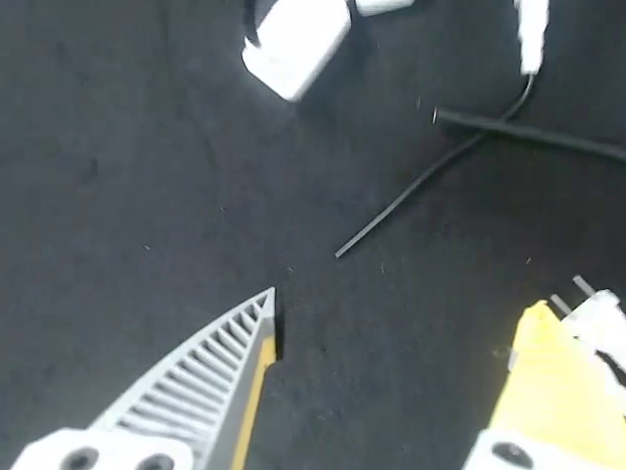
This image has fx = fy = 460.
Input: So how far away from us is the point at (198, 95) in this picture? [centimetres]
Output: 24.0 centimetres.
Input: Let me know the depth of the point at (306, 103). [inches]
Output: 9.2 inches.
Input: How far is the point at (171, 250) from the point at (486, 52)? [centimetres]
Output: 18.5 centimetres.
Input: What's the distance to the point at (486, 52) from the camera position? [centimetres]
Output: 22.1 centimetres.
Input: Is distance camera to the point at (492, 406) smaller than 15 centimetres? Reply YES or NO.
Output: NO.
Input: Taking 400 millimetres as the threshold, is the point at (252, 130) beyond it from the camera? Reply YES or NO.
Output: NO.
